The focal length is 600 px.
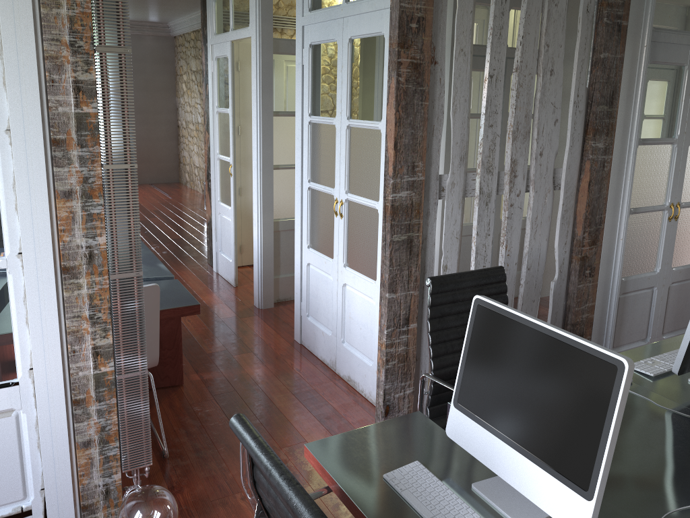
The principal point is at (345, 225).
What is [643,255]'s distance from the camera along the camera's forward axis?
3717 mm

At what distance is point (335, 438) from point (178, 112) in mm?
10593

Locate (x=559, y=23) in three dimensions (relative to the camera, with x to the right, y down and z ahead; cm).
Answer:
(107, -101, 297)

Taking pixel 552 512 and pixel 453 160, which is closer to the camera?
pixel 552 512

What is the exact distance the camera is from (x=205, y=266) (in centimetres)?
617

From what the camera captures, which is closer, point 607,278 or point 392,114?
point 392,114

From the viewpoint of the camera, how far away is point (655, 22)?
11.0ft

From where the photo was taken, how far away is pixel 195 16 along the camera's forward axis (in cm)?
963

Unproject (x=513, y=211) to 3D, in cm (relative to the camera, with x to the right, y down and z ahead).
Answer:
(87, -7, 306)

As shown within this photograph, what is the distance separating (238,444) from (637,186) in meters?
2.70

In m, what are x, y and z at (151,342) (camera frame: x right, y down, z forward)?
(-0.89, 0.54, 2.74)

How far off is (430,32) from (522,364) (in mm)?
1581

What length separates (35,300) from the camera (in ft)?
6.83

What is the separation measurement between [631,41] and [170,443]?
3.20 metres

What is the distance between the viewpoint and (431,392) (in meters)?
2.43

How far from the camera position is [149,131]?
11.5 m

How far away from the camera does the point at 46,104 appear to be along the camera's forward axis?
200cm

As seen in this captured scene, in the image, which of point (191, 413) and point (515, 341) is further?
point (191, 413)

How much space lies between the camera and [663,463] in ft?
5.64

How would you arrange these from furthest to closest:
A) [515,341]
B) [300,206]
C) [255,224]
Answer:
[255,224], [300,206], [515,341]

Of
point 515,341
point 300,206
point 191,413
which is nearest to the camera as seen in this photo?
point 515,341

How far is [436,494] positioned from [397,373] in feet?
4.24

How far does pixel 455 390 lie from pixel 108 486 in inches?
59.1
